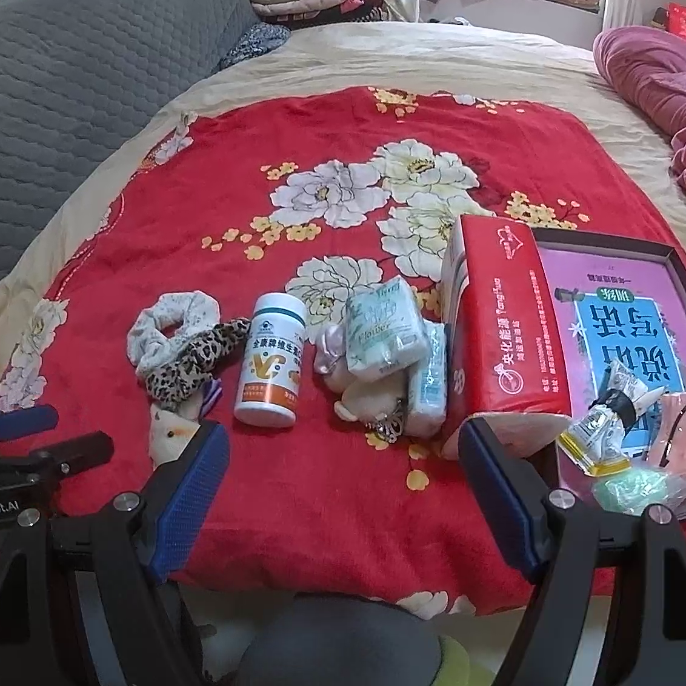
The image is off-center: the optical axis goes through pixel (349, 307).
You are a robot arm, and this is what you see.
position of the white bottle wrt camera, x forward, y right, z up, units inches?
(11.0, -2.3, -1.3)

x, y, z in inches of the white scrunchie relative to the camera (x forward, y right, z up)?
(13.7, -7.1, 0.0)

